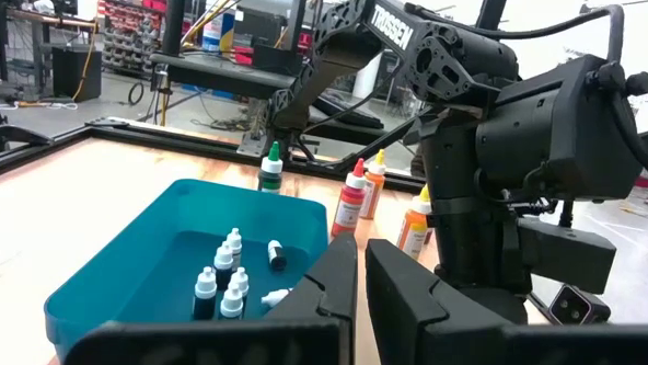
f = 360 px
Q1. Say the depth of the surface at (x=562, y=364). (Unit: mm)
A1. 36 mm from the camera.

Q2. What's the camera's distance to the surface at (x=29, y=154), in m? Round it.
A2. I'd say 0.67 m.

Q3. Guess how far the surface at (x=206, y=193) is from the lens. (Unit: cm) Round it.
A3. Approximately 56 cm.

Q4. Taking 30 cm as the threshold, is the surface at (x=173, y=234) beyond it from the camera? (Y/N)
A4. Y

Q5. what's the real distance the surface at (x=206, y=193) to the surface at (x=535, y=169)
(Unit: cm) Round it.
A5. It's about 47 cm.

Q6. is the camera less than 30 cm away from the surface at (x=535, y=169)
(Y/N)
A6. Y

